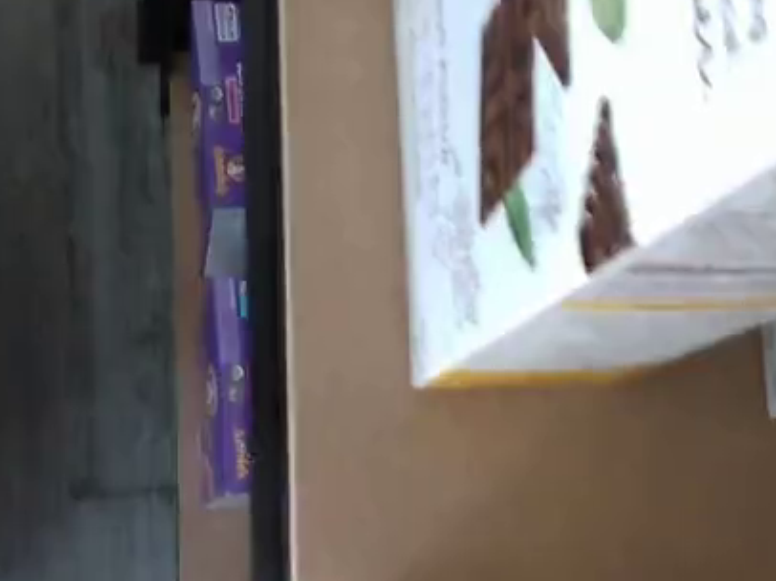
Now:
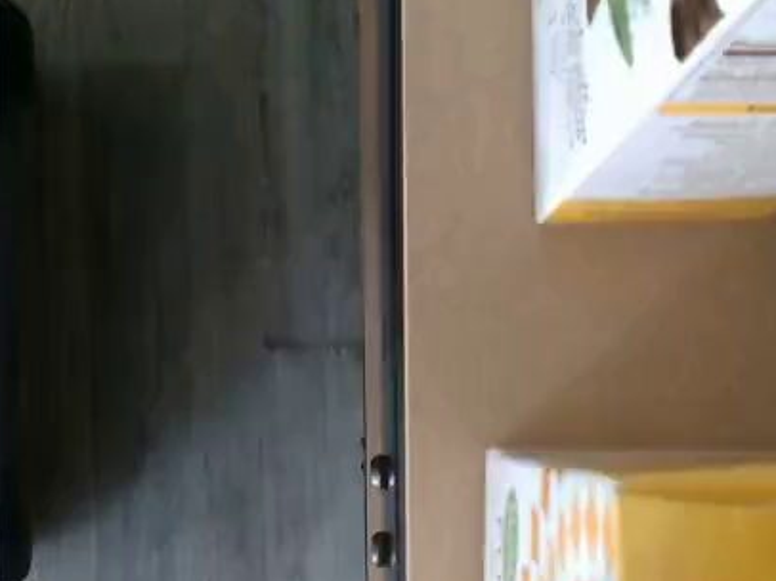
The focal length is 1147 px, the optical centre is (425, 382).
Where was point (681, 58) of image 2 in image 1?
[589, 269]
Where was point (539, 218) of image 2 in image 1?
[416, 383]
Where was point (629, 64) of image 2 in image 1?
[531, 266]
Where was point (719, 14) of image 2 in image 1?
[631, 242]
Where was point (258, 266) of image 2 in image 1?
[64, 413]
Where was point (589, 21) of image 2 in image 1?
[482, 223]
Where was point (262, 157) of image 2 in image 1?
[69, 303]
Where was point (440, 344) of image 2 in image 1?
[327, 504]
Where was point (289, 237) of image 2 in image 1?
[97, 384]
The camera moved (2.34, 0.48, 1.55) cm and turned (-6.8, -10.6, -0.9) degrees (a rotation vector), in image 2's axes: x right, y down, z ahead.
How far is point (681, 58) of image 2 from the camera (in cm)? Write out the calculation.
Match in image 1: (589, 269)
Lens distortion: small
Without the rotation = (589, 269) rotated by (6.8, 10.6, 0.9) degrees = (823, 125)
Shift in x = 823 - 681 = 142 px
Pixels from centre = 823 - 425 = 398 px
Depth = (focal length * move right - pixels from centre * move ahead) / shift = (1147 * 2.34 - 398 * 1.55) / 142 = (2683.98 - 616.9) / 142 = 2067.08 / 142 = 14.6 cm
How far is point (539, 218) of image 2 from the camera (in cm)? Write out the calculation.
Match in image 1: (416, 383)
Lens distortion: small
Without the rotation = (416, 383) rotated by (6.8, 10.6, 0.9) degrees = (632, 246)
Shift in x = 632 - 539 = 93 px
Pixels from centre = 632 - 425 = 207 px
Depth = (focal length * move right - pixels from centre * move ahead) / shift = (1147 * 2.34 - 207 * 1.55) / 93 = (2683.98 - 320.85) / 93 = 2363.13 / 93 = 25.4 cm
